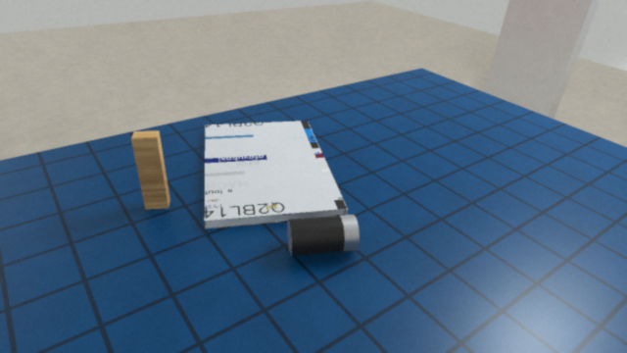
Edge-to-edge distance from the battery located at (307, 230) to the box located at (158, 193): 13.0cm
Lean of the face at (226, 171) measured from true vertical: 90 degrees
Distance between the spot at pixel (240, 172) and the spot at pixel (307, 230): 14.6cm
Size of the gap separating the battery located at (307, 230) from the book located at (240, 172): 2.7cm
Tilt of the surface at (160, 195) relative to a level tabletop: 90 degrees
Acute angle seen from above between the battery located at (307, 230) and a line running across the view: 10 degrees
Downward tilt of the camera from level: 33 degrees
